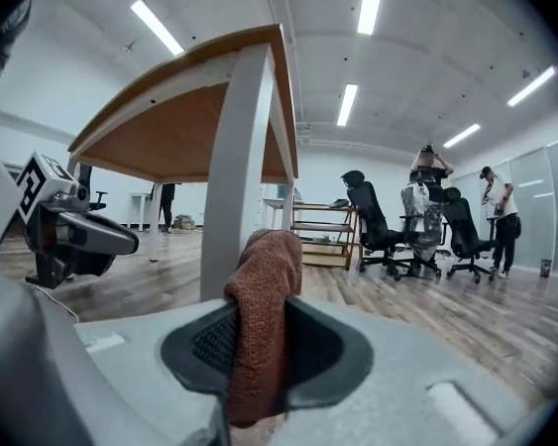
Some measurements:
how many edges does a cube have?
A cube has 12 edges.
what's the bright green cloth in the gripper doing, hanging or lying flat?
It's brown, not green, and held upright between the jaws.
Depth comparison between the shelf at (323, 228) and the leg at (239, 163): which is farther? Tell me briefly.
The shelf is the farther one.
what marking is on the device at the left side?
It has a black and white square tag that looks like a fiducial marker.
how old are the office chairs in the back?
Can't tell from a photo.
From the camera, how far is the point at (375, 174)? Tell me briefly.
The depth is 12.6 feet.
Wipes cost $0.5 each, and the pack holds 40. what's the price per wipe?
Each wipe costs $0.5.
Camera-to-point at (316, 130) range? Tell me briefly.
That's 12.5 feet.
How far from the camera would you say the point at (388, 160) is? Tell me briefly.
Estimated at 12.5 feet.
